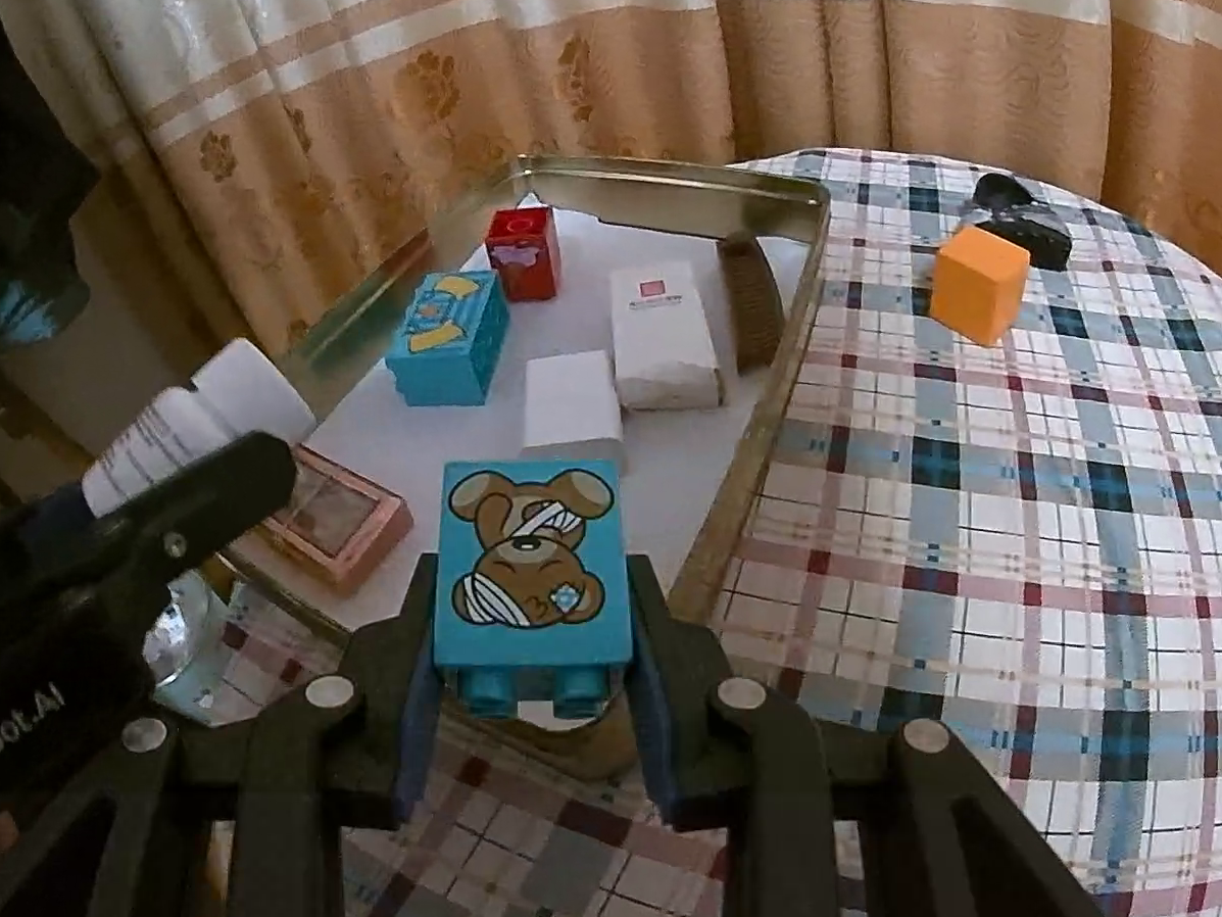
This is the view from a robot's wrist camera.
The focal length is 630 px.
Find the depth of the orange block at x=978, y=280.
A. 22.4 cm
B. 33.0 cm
A.

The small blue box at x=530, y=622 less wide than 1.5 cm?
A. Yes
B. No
B.

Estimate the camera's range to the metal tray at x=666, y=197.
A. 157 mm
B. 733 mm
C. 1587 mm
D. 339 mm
D.

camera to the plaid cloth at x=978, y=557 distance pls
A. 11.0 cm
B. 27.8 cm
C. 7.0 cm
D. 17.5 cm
D.

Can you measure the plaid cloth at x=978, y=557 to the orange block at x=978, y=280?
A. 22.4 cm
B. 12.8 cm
B.

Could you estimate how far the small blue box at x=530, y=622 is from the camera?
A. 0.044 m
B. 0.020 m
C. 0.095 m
C.

